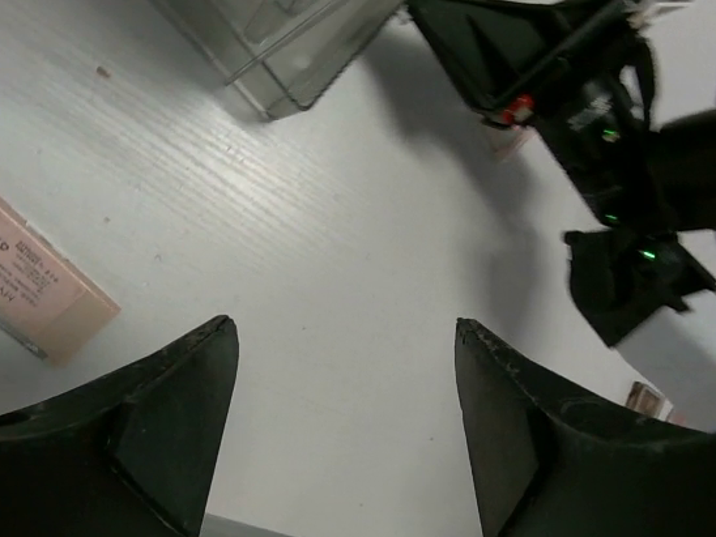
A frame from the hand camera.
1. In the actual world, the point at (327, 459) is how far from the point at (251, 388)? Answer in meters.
0.085 m
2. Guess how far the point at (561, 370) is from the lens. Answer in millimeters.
493 mm
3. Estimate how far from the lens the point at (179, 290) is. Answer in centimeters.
31.1 cm
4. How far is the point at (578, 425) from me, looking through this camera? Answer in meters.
0.070 m
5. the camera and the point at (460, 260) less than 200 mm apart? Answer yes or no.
no
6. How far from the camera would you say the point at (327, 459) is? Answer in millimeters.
376 mm
